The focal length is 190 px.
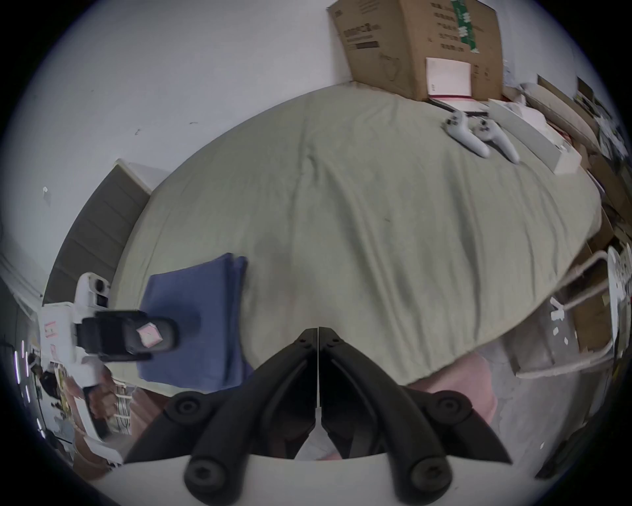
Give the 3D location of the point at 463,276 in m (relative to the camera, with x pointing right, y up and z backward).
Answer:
(0.163, -0.026, -0.163)

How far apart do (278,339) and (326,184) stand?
241 mm

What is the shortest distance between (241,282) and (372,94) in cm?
76.3

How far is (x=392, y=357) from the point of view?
15.2 centimetres

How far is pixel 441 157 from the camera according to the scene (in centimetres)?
26.0

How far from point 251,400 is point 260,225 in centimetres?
28.1

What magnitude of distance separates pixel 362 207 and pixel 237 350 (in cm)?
24.6

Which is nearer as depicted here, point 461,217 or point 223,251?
point 461,217

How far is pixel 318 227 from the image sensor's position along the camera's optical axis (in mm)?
257

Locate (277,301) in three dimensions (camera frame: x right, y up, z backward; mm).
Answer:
(-46, -59, -220)

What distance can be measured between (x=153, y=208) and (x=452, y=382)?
1.135m

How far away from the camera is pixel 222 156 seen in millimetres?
588

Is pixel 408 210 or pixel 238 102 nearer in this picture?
pixel 408 210

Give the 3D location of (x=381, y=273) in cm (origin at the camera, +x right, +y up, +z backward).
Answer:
(7.2, -2.2, -19.8)

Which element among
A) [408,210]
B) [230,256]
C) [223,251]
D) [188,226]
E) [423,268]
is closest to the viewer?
[423,268]

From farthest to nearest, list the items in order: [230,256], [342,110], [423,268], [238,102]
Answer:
[238,102]
[342,110]
[230,256]
[423,268]

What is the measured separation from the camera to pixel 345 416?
0.195 feet

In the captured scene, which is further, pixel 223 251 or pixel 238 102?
pixel 238 102

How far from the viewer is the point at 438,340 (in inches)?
5.69

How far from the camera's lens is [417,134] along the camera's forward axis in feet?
1.019

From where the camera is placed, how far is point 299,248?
24.9 centimetres

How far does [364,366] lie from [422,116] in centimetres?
55.9

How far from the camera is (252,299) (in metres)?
0.232
